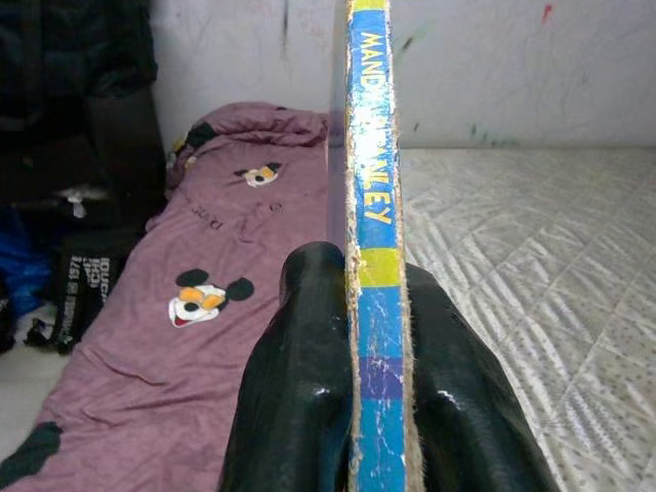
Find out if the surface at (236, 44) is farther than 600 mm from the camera yes
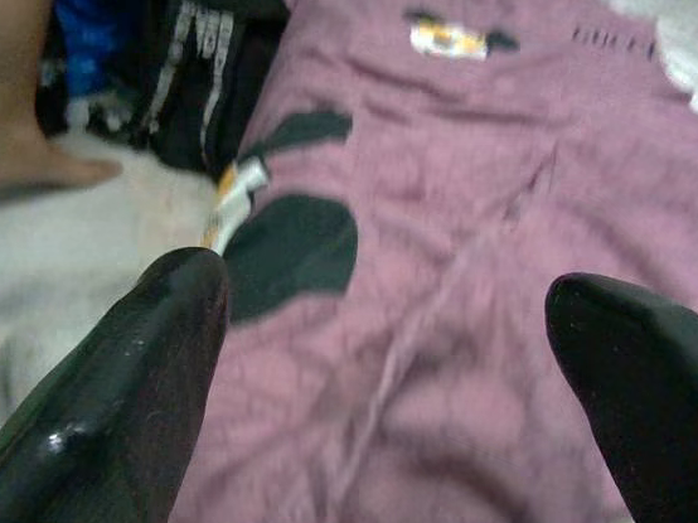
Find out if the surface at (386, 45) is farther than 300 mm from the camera yes
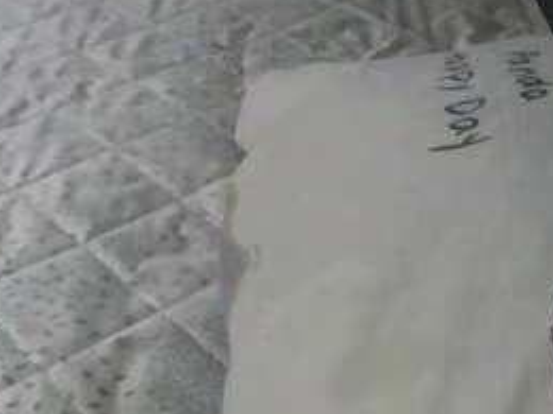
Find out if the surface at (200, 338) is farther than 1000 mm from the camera no
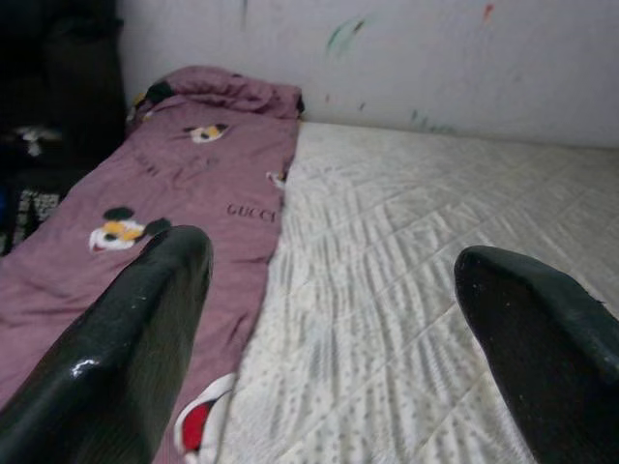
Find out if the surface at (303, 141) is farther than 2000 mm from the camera no
